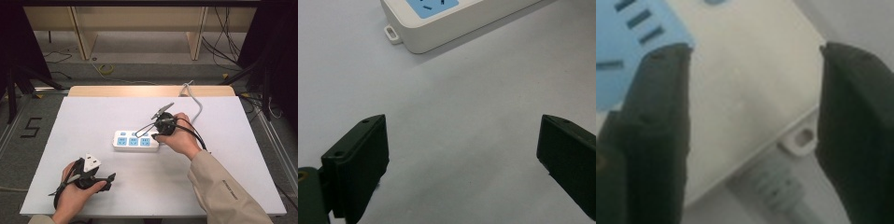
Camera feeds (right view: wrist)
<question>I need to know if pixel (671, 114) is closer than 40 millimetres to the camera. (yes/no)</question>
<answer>no</answer>
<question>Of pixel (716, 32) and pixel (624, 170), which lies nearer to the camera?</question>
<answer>Of pixel (716, 32) and pixel (624, 170), the camera is closer to pixel (624, 170).</answer>
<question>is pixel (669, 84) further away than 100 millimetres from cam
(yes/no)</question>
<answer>no</answer>
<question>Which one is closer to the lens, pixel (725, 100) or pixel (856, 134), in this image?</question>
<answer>Of the two, pixel (725, 100) and pixel (856, 134), the one nearest the camera is pixel (856, 134).</answer>
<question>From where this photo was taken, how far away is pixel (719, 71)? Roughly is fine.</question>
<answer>Pixel (719, 71) has a depth from the camera of 139 millimetres.</answer>
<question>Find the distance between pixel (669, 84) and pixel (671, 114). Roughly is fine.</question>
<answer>Straight-line distance, pixel (669, 84) to pixel (671, 114): 9 millimetres.</answer>
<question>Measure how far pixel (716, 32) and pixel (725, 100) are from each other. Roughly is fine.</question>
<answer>The Euclidean distance from pixel (716, 32) to pixel (725, 100) measures 20 millimetres.</answer>
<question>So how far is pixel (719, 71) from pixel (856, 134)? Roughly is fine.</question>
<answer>Between pixel (719, 71) and pixel (856, 134), the distance is 62 millimetres.</answer>
